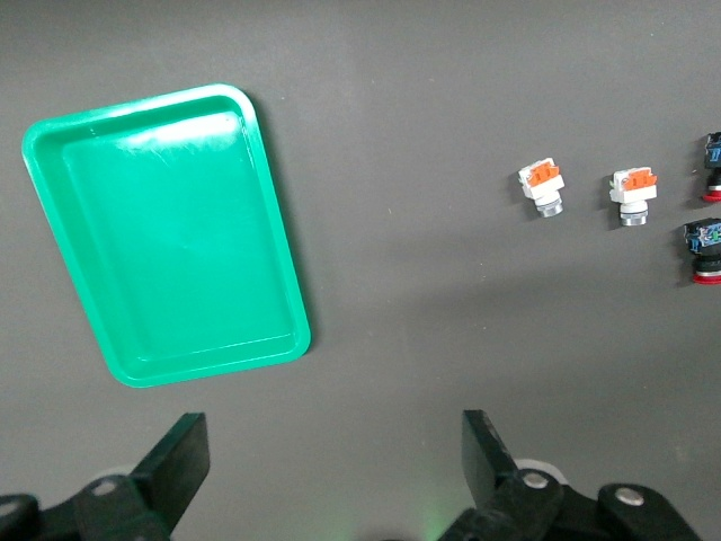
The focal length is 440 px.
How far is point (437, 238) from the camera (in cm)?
53.5
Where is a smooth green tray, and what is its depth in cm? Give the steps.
Pixel: (153, 186)
Opposite edges: (131, 103), (200, 376)
Size in pixels = sqrt((200 - 131)^2 + (376 - 103)^2) = 282 px
Real size: about 33.0 cm
Depth = focal length * real size / size in pixels = 440 * 33.0 / 282 = 51.5 cm
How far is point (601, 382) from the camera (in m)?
0.59
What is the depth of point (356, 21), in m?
0.47
